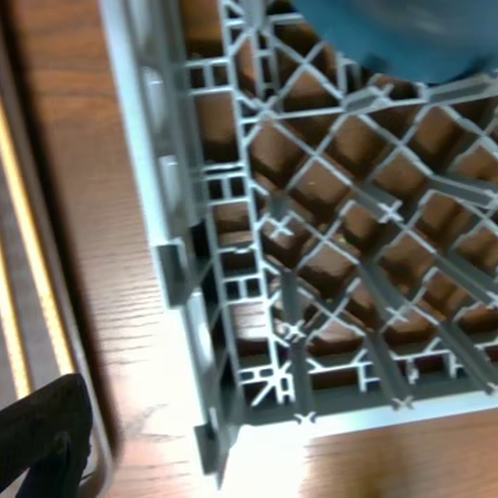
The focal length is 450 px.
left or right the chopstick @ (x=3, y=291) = Left.
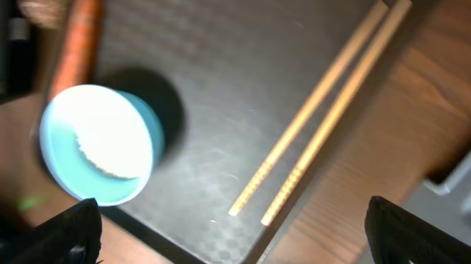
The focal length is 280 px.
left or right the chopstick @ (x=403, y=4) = Right.
